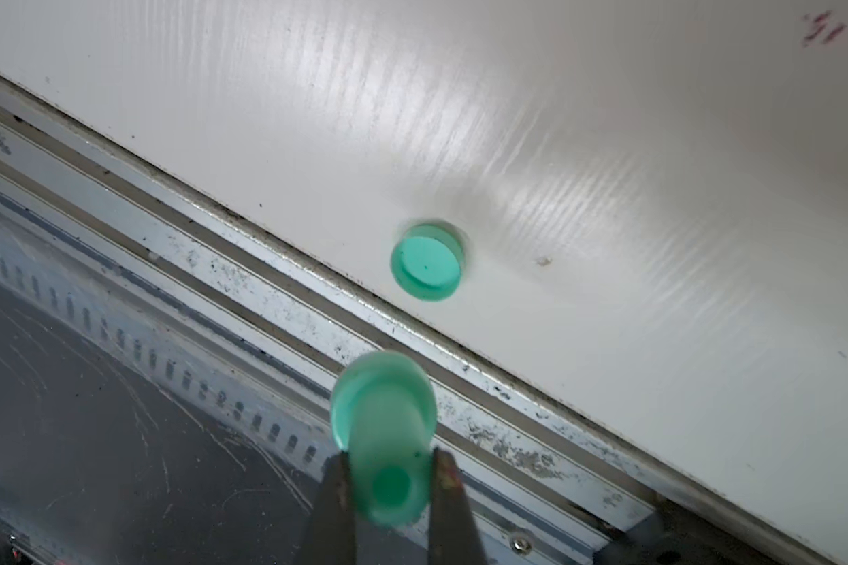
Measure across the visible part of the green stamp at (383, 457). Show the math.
Physical size ≈ 4.0 cm
Endpoints: (383, 350), (383, 525)
Size in pixels = 525 - 350 = 175 px
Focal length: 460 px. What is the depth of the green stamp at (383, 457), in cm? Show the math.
Distance = focal length * physical size / size in pixels = 460 * 4.0 / 175 = 10.5 cm
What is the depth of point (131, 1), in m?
0.160
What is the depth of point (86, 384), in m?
0.288
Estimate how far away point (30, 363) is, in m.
0.298
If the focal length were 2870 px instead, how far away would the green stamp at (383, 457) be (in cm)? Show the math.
Distance = focal length * physical size / size in pixels = 2870 * 4.0 / 175 = 65.6 cm
